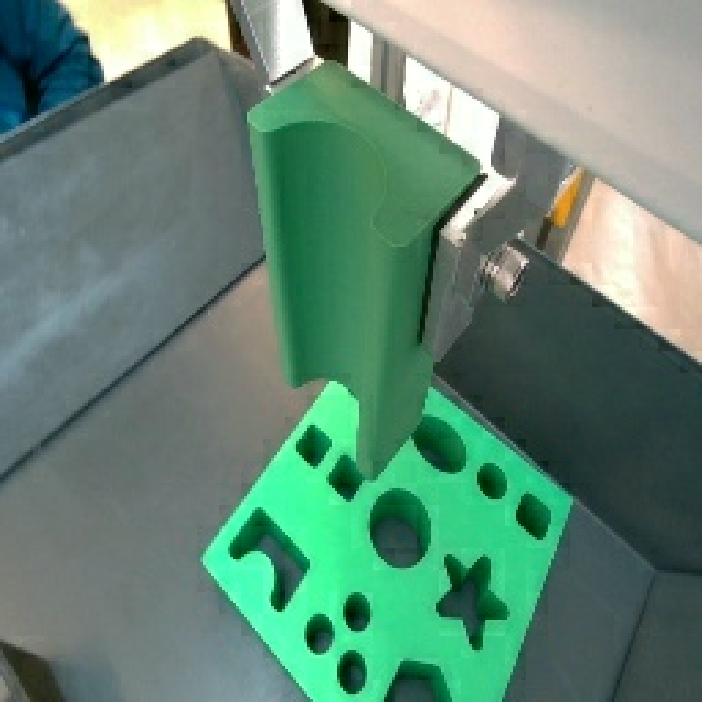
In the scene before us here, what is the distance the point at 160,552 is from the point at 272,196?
0.350 m

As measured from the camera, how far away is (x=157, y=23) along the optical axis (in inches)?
56.16

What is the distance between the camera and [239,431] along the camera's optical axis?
1.501 ft

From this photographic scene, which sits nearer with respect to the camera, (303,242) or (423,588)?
(303,242)

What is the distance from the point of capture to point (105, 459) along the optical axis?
0.441 m

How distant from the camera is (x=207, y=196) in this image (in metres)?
0.538

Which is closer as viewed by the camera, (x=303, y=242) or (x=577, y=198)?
(x=303, y=242)

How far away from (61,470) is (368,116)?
17.70 inches

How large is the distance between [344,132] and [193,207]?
452 mm

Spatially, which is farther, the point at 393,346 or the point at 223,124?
the point at 223,124

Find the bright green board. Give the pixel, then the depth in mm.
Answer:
(505, 563), 348 mm

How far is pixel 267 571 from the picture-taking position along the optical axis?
1.127 ft

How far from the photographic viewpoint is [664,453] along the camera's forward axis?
1.141 ft

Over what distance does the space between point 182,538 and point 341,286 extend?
0.329 metres

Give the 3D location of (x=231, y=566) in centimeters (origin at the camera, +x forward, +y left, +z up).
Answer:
(34.5, 9.0, -13.1)

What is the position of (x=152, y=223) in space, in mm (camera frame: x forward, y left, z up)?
(501, 225, 112)

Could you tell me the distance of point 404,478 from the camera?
381 mm

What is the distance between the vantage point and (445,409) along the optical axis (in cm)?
41.3
